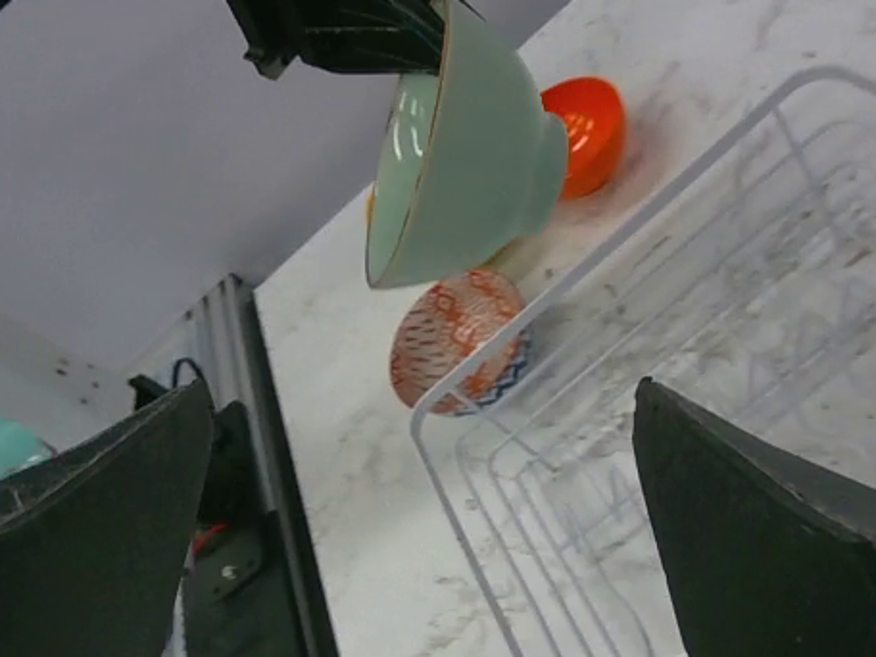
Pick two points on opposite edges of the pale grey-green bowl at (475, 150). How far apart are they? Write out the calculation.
Real size ≈ 8.9 cm
Edges: (446, 275), (502, 39)
Apparent size = √((502 − 446)² + (275 − 39)²) = 243 px
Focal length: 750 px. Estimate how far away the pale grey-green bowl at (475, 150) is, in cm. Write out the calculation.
Distance = focal length × real size ÷ apparent size = 750 × 8.9 ÷ 243 = 27.5 cm
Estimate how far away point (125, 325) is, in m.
0.92
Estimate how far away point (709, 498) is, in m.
0.11
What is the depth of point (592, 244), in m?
0.59
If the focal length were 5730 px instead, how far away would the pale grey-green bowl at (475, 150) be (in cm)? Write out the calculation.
Distance = focal length × real size ÷ apparent size = 5730 × 8.9 ÷ 243 = 209.9 cm
